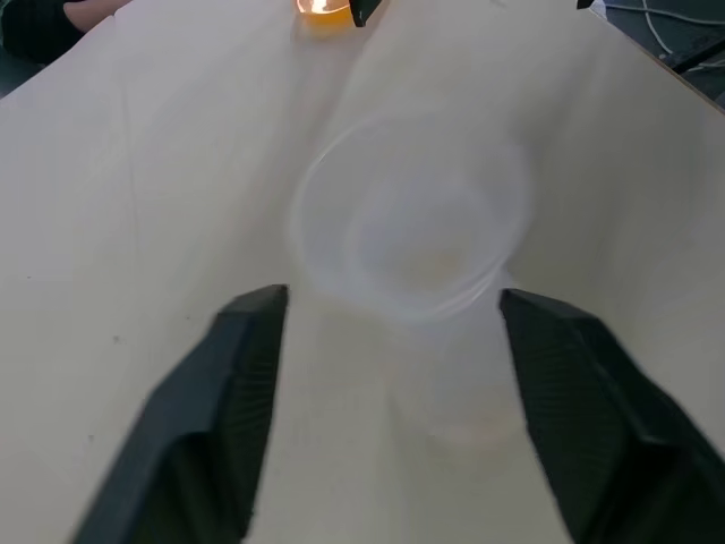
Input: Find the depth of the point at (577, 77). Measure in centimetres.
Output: 28.9
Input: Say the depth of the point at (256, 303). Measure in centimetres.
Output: 8.3
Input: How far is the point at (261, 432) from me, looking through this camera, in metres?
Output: 0.075
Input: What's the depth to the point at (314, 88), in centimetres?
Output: 38.6
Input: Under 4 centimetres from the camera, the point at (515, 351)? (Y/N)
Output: N.
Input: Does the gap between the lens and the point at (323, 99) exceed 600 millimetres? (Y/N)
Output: N.
